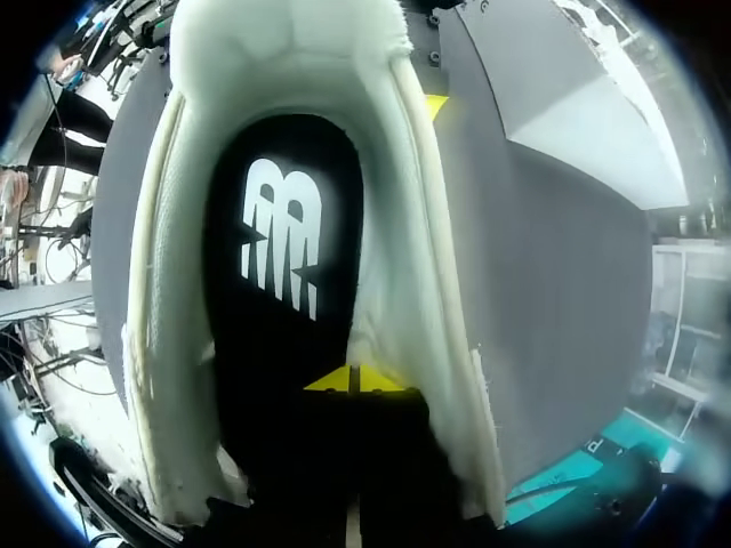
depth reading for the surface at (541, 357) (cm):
14
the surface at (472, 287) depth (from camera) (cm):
13
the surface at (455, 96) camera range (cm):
12
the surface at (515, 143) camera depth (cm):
12
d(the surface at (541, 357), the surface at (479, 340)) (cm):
7
